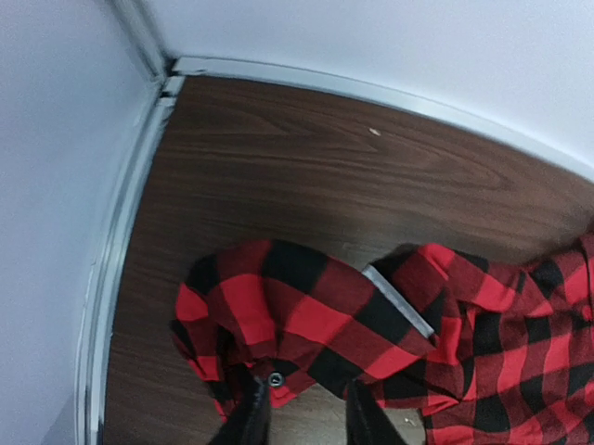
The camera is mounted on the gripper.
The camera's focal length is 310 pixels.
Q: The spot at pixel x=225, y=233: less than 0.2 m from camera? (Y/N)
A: N
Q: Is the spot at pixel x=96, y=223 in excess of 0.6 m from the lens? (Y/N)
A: N
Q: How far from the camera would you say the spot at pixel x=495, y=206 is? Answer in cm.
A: Roughly 27.4 cm.
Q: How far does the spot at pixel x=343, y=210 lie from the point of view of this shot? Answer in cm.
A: I'd say 26.5 cm.
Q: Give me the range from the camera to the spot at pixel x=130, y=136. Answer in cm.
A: 27.9 cm.
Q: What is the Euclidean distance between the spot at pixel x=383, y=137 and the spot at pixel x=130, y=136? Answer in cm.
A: Around 25.5 cm.
